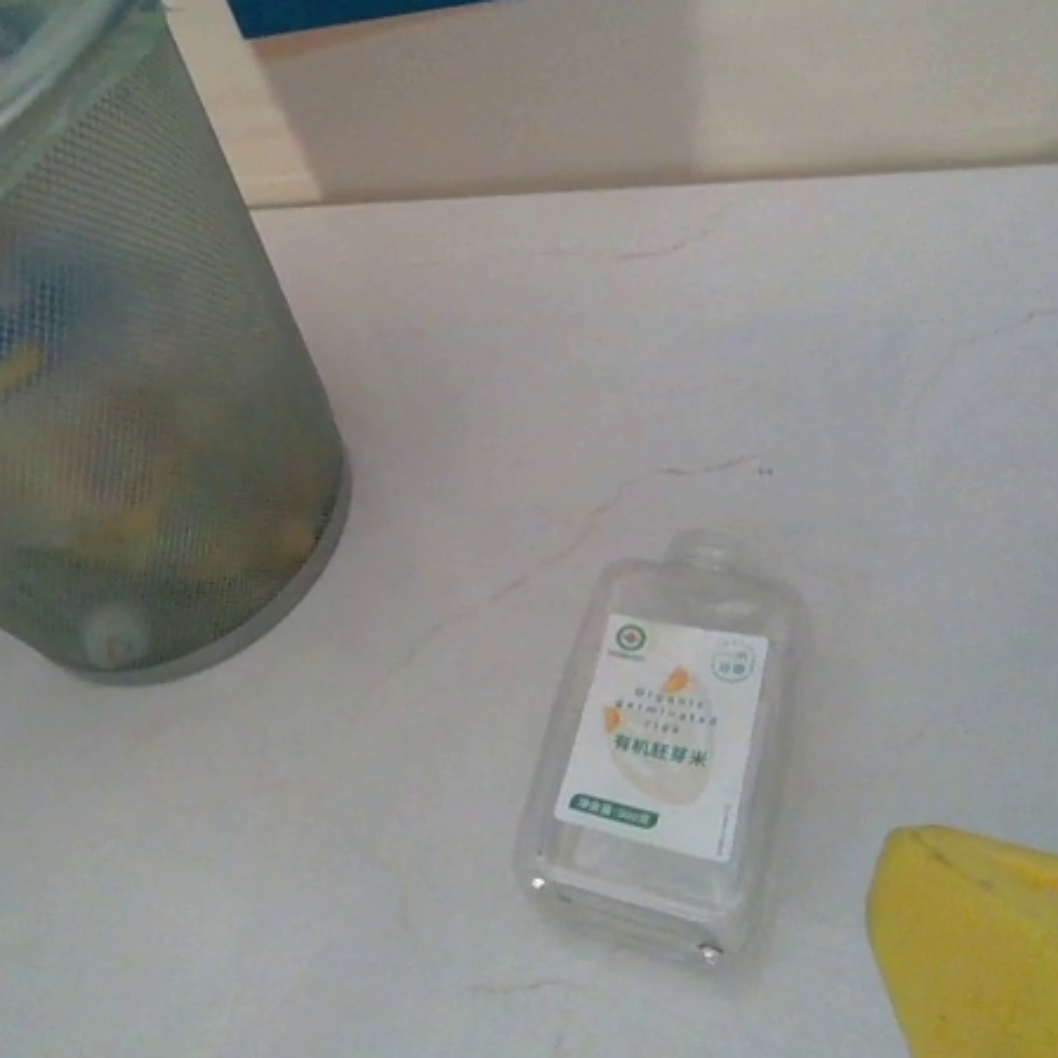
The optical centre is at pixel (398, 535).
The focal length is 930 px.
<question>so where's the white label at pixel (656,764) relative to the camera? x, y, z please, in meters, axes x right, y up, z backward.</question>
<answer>(0.091, -0.082, -0.328)</answer>
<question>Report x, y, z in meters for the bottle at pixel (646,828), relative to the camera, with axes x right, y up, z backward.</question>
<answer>(0.085, -0.100, -0.315)</answer>
